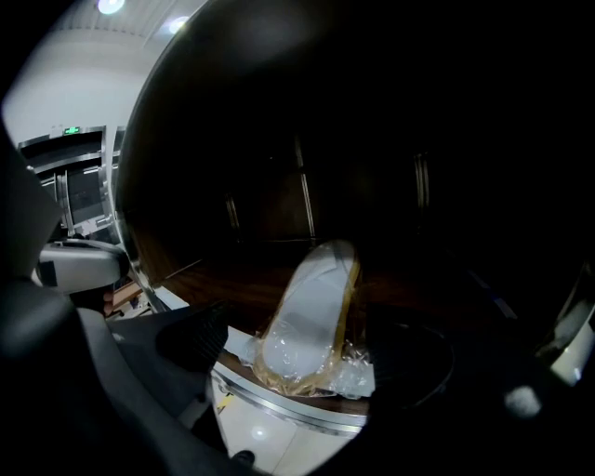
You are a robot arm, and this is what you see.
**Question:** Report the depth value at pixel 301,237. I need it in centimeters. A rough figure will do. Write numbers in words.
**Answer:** Fifty-one centimetres.

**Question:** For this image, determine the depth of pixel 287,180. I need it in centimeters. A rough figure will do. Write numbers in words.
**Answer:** Forty-seven centimetres.

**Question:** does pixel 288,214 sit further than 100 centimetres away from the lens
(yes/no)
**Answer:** No.

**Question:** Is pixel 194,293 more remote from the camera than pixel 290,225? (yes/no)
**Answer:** No.

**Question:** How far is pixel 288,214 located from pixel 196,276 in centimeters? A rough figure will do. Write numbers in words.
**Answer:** Thirty-six centimetres.

